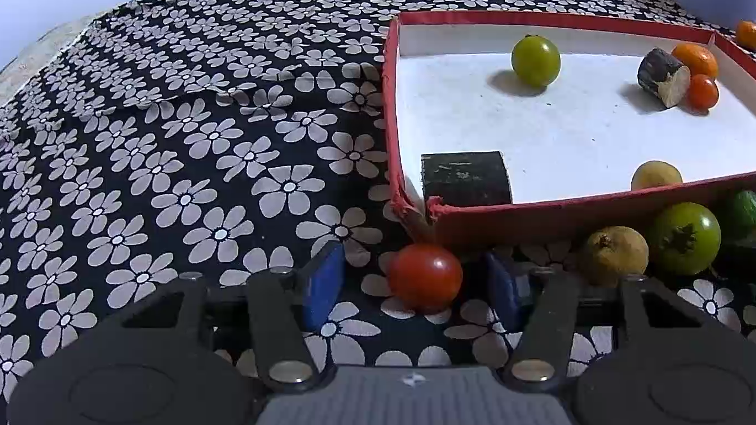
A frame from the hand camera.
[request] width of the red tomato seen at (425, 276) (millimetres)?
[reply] 28 millimetres.
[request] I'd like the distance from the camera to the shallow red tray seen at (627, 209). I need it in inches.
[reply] 6.0 inches.
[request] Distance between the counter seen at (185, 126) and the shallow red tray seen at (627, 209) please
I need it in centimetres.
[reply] 26.1 centimetres.
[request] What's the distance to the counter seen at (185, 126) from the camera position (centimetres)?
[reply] 24.8 centimetres.
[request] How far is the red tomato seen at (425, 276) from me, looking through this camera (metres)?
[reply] 0.142 metres.
